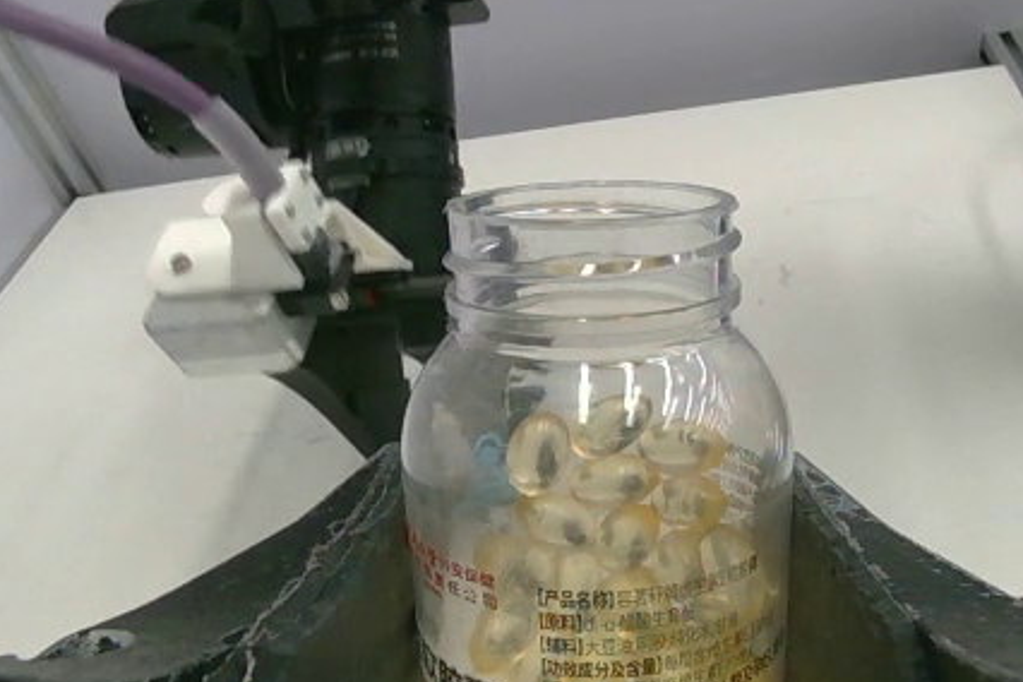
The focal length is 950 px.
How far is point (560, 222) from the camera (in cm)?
9.9
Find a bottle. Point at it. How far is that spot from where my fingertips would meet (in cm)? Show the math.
Where the fingertips would meet: at (607, 474), depth ≈ 14.9 cm
Bottle: at (591, 567), depth ≈ 10.4 cm
Ahead = object depth - fingertip depth = 10.4 - 14.9 = -4.5 cm
Right of the fingertips ≈ -0.2 cm
Down from the fingertips ≈ 0.5 cm
Distance = √(ahead² + right² + down²) = √((-4.5)² + (-0.2)² + 0.5²) = 4.5 cm
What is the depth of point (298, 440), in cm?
48.5
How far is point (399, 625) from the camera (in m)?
0.117
